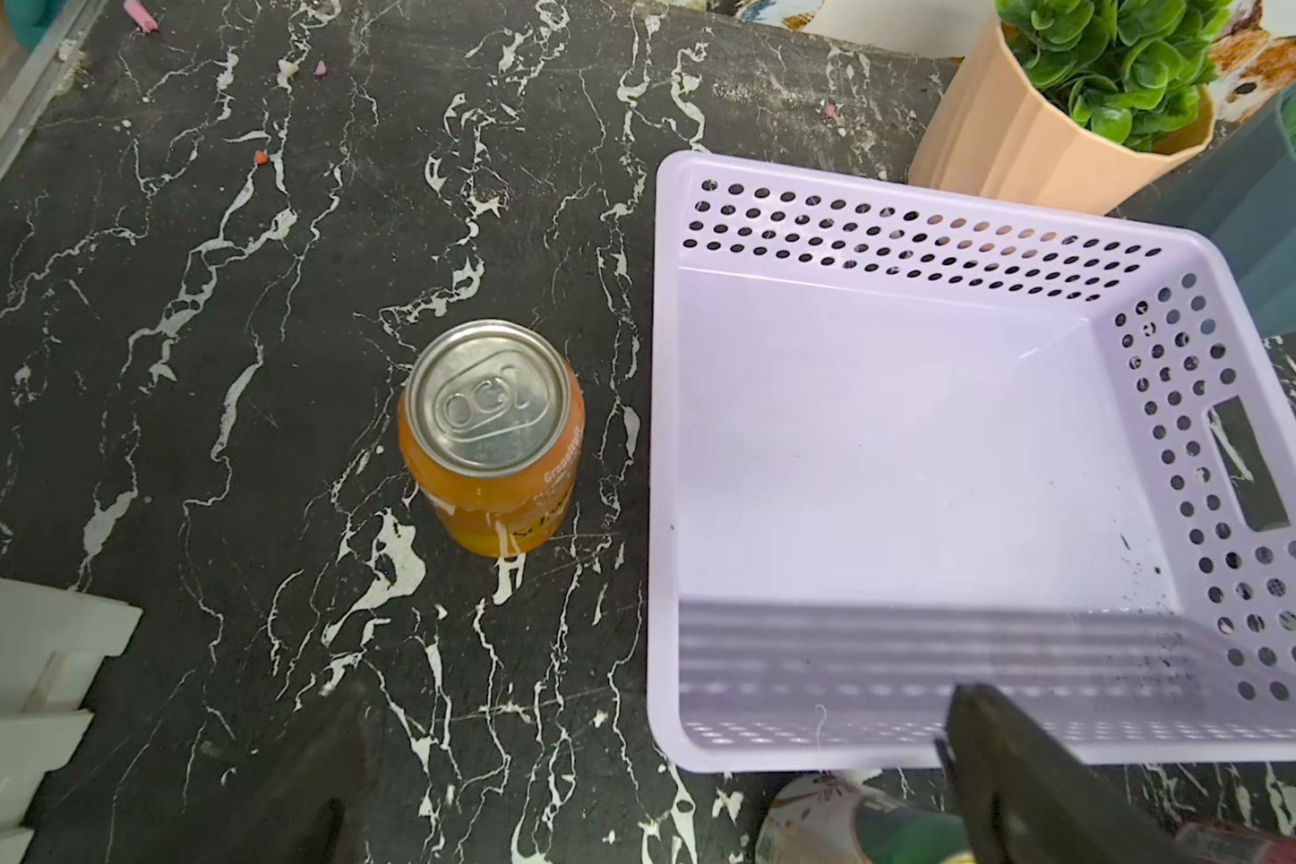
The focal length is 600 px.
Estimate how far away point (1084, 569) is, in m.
0.34
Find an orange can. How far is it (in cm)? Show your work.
Pixel: (492, 402)
Edge pixels: (399, 414), (578, 459)
Apparent size = √((578 - 399)² + (459 - 414)²) = 185 px
Actual size ≈ 6.0 cm
Distance from the camera = focal length × actual size / apparent size = 600 × 6.0 / 185 = 19.5 cm
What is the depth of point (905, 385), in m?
0.37
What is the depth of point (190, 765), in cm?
23.9
